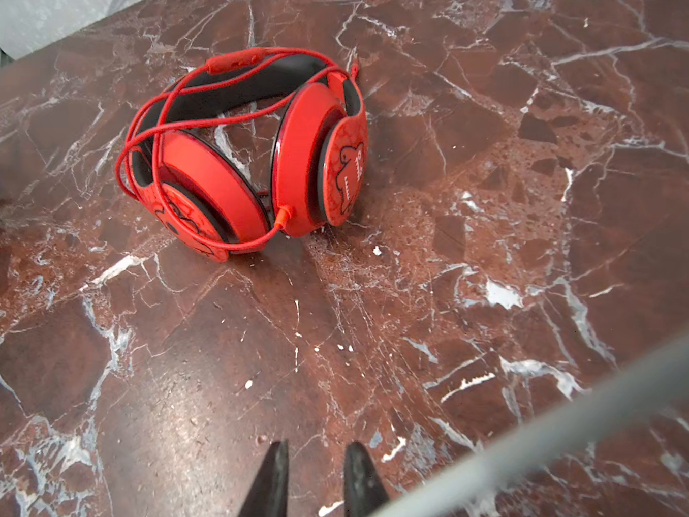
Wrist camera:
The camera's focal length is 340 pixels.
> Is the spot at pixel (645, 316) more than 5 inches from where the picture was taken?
Yes
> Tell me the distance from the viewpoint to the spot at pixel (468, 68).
12.1 inches
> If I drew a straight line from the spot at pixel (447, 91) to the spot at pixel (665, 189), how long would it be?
6.2 inches
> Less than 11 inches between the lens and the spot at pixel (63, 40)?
No
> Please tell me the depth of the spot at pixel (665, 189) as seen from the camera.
9.3 inches
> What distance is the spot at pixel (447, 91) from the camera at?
11.7 inches
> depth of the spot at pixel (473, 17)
13.4 inches
